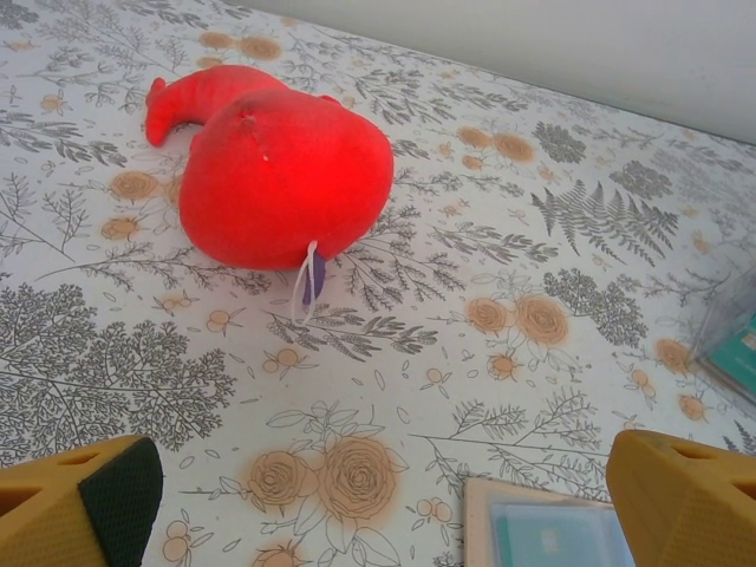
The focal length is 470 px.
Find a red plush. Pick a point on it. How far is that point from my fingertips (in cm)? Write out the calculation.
Where the fingertips would meet: at (382, 456), depth ≈ 9.3 cm
Red plush: at (289, 170), depth ≈ 23.2 cm
Forward = object depth − fingertip depth = 23.2 − 9.3 = 13.9 cm
Right of the fingertips ≈ -4.3 cm
Down from the fingertips ≈ -9.1 cm
Total distance = √(forward² + right² + down²) = √(13.9² + (-4.3)² + (-9.1)²) = 17.2 cm
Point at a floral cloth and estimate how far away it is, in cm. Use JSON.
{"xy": [508, 324], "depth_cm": 32.3}
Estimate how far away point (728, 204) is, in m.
0.474
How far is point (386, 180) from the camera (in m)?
0.267
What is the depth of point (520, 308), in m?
0.333
